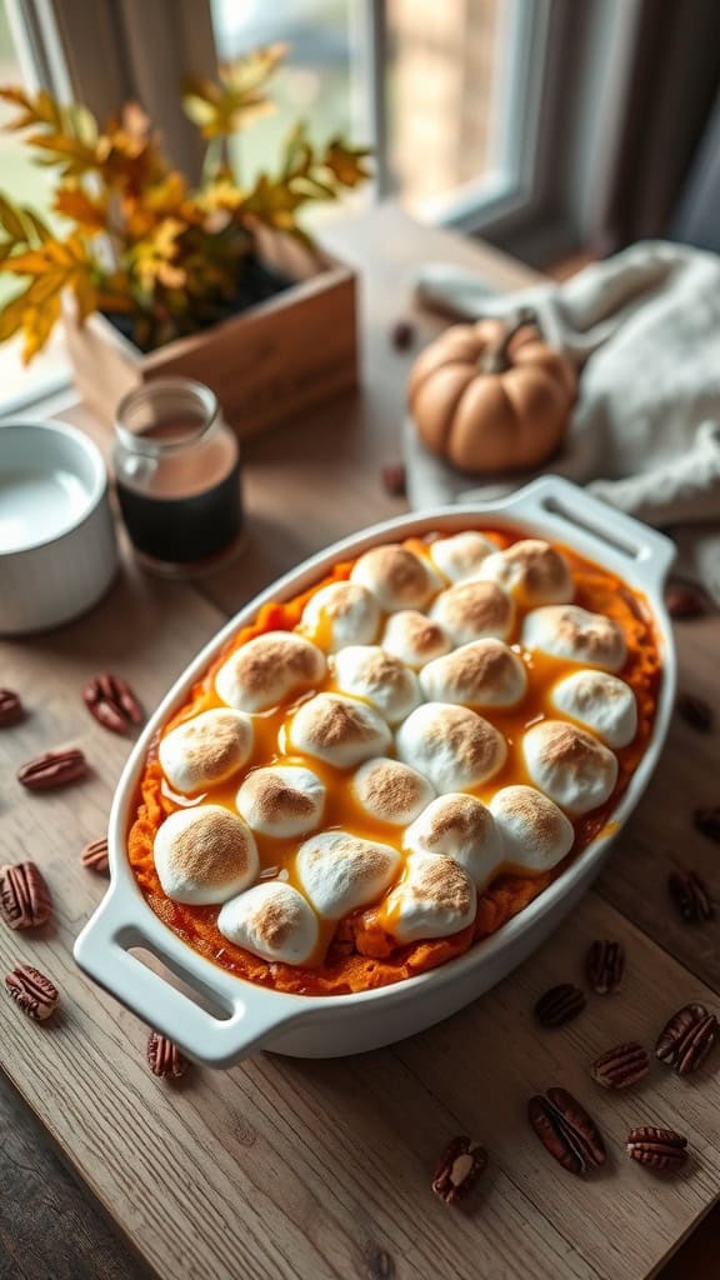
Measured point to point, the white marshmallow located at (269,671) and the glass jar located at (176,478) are 0.176 m apart.
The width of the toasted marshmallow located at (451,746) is 0.042 m.
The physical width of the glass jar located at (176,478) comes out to 0.067 m.
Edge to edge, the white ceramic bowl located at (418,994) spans 0.194 m.
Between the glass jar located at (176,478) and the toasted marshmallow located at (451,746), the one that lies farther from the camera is the glass jar.
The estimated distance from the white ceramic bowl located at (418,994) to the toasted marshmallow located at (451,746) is 0.116 m.
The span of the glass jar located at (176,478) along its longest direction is 0.109 m.
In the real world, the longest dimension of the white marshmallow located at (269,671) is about 0.052 m.
